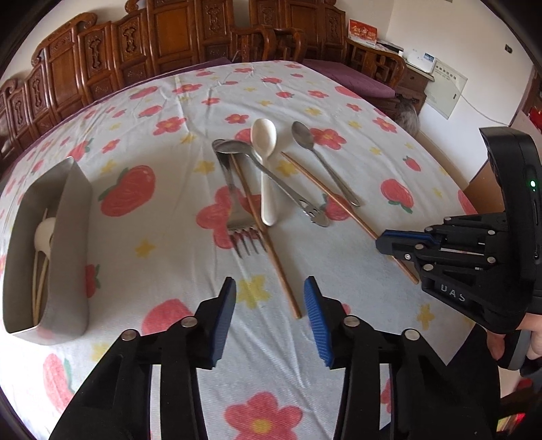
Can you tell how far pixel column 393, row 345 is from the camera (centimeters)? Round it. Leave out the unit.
6
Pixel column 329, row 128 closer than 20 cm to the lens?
no
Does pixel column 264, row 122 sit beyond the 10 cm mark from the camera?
yes
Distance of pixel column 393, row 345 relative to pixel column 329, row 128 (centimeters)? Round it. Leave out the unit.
31
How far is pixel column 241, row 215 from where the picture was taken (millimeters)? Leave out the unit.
189
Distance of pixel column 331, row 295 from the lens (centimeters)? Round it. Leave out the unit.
16
